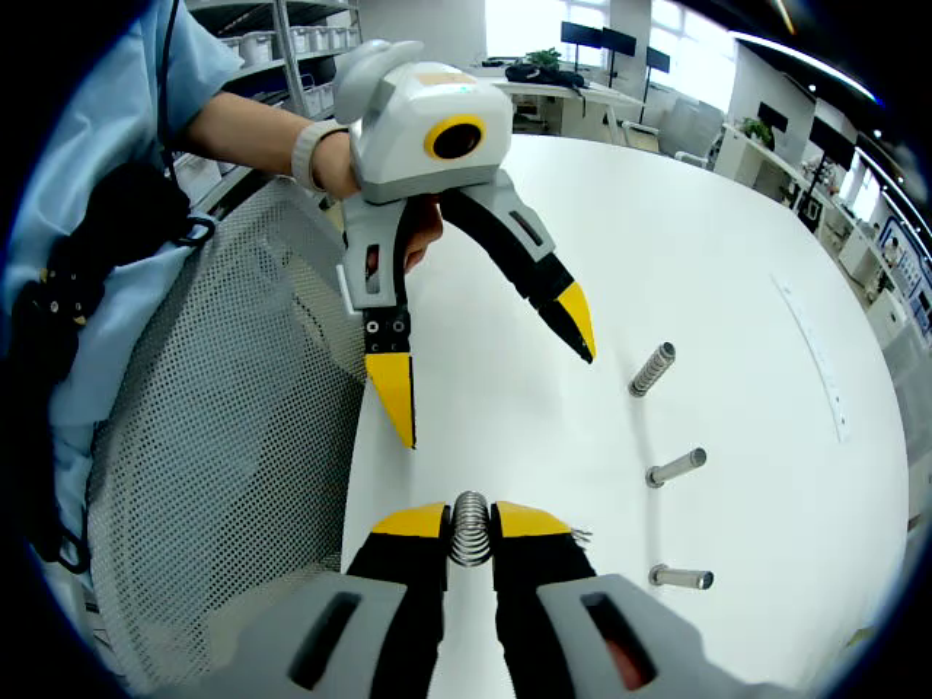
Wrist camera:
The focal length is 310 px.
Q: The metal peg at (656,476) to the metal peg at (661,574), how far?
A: 7.5 cm
